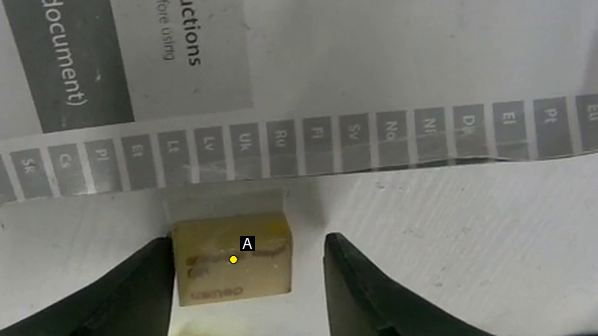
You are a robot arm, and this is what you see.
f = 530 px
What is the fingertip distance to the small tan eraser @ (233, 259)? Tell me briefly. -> About 0.3 inches straight-line.
